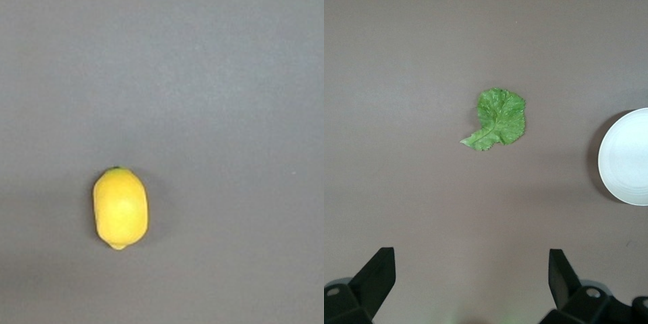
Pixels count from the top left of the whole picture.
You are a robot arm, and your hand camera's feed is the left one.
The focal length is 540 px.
Planning a pinch grasp on the lemon at (x=119, y=205): how wide is it in cm? Round it.

About 6 centimeters

From end to end, how long is the lemon at (x=119, y=205) in cm? Round it.

About 9 centimeters

At what distance from the camera does the lemon at (x=119, y=205) appear in cm? Round it.

About 58 centimeters

